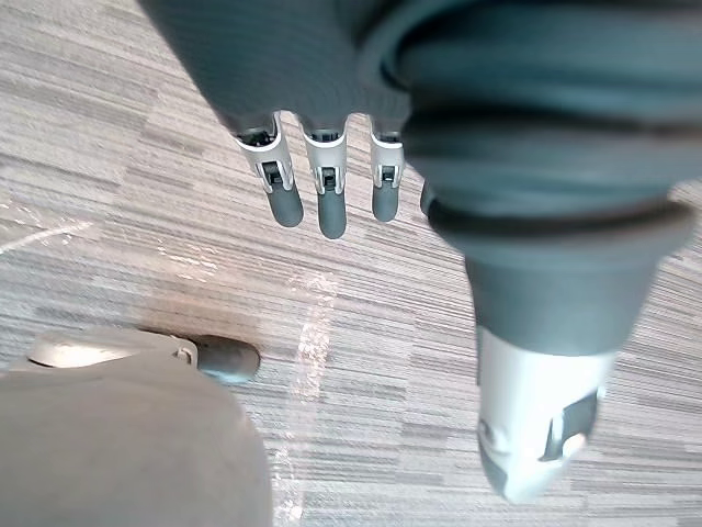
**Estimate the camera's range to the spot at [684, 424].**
Approximately 86.4 cm

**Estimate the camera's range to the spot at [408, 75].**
Approximately 6.0 cm

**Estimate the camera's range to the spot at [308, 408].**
Approximately 56.1 cm

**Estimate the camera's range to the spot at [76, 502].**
Approximately 12.2 cm

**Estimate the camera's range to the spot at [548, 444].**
Approximately 7.3 cm

